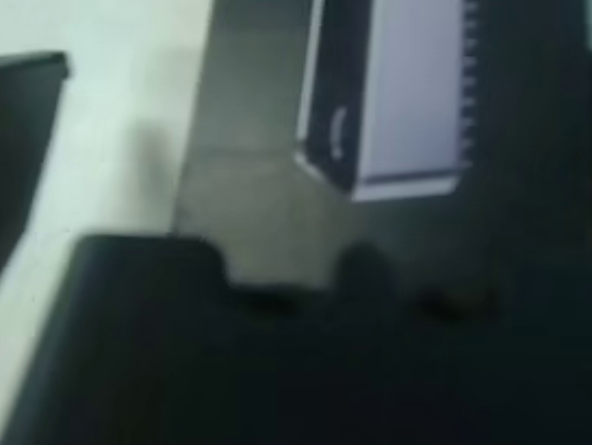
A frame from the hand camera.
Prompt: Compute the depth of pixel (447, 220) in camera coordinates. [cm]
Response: About 9.0 cm.

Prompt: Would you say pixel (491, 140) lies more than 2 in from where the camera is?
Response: Yes.

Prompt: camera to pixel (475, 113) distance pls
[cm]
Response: About 9.6 cm.

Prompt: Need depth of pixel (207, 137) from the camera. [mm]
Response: About 99 mm.

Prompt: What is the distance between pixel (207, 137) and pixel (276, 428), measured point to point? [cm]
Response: About 5.9 cm.

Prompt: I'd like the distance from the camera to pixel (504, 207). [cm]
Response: About 8.9 cm.

